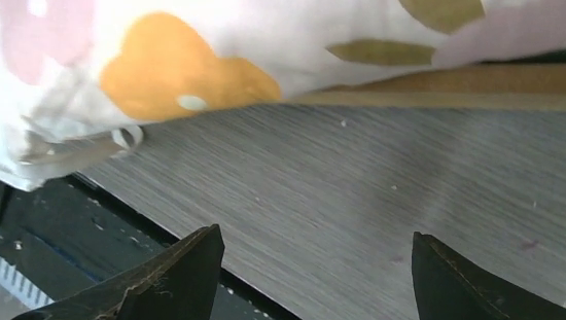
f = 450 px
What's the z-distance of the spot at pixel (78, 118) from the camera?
7.3 inches or so.
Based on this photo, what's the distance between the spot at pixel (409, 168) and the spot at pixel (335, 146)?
Roughly 1.9 inches.
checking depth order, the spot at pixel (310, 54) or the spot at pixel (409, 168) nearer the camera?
Closer: the spot at pixel (310, 54)
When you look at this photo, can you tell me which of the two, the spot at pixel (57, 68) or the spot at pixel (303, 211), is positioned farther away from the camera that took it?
The spot at pixel (303, 211), it's more distant.
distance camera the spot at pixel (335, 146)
The camera is 10.8 inches from the spot at pixel (335, 146).
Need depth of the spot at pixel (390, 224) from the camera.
It's roughly 10.3 inches from the lens.
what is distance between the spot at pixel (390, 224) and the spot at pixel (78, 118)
They're about 6.8 inches apart.
